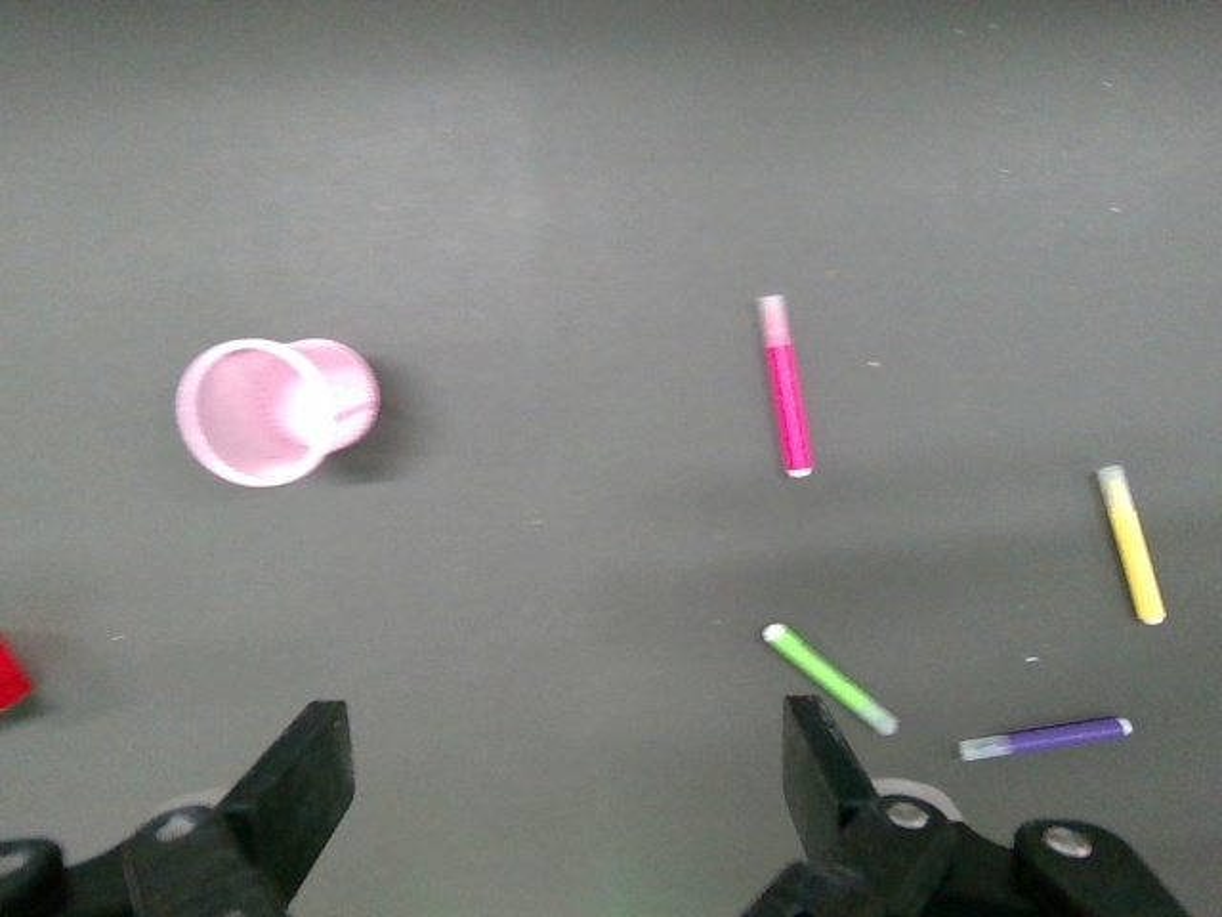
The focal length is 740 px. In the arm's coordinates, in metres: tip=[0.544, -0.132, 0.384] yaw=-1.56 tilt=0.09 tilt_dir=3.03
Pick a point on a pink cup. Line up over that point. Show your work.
Pink cup: pixel (264, 409)
Going straight down, the gripper lands at: (608, 458)
Gap right in the image ≈ -0.246 m
Gap up in the image ≈ 0.042 m
Image right, in the arm's axes = (cos(yaw), sin(yaw)) = (cos(-1.56), sin(-1.56)) = (0.011, -1.000)
Image up, in the arm's axes = (-sin(yaw), cos(yaw)) = (1.000, 0.011)
Move = gap right × image right + gap up × image up = -0.246 × (0.011, -1.000) + 0.042 × (1.000, 0.011) = (0.039, 0.246) m
Goal = tip + move = (0.544, -0.132) + (0.039, 0.246) = (0.583, 0.114) m
Length of the move = √(0.039² + 0.246²) = 0.249 m
Lined up before the move (within 0.02 m)? 0.249 ≥ 0.02, so no
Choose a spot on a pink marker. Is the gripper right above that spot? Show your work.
Pink marker: pixel (774, 319)
Going straight down, the gripper lands at: (608, 458)
Gap right in the image ≈ 0.119 m
Gap up in the image ≈ 0.099 m
Image right, in the arm's axes = (cos(yaw), sin(yaw)) = (cos(-1.56), sin(-1.56)) = (0.011, -1.000)
Image up, in the arm's axes = (-sin(yaw), cos(yaw)) = (1.000, 0.011)
Move = gap right × image right + gap up × image up = 0.119 × (0.011, -1.000) + 0.099 × (1.000, 0.011) = (0.100, -0.118) m
Goal = tip + move = (0.544, -0.132) + (0.100, -0.118) = (0.644, -0.250) m
Length of the move = √(0.100² + (-0.118)²) = 0.155 m
Lined up (within 0.02 m)? 0.155 ≥ 0.02, so no
